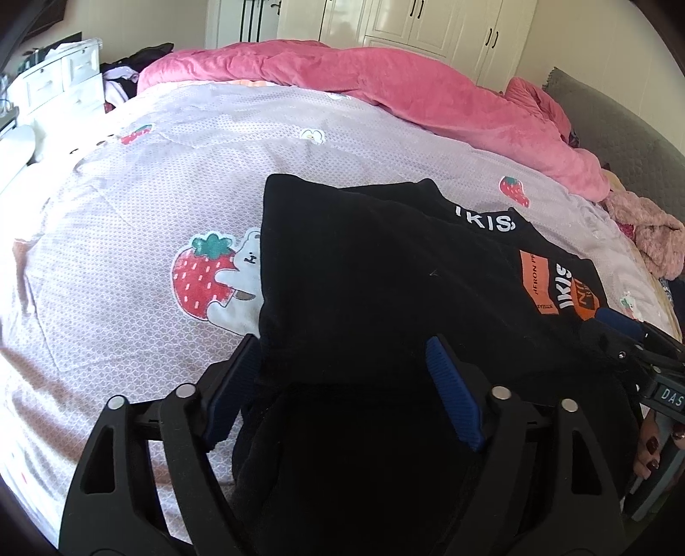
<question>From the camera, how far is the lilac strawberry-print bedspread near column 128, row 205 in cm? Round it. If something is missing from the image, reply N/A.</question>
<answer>18</answer>
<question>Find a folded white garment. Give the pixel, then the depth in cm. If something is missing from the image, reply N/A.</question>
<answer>N/A</answer>
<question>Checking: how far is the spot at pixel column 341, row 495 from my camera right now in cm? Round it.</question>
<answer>8</answer>
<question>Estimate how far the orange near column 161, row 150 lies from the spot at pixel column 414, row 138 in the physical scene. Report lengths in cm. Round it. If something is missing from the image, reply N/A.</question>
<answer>N/A</answer>
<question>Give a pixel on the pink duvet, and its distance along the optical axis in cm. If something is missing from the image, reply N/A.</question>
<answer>column 385, row 94, 43 cm</answer>
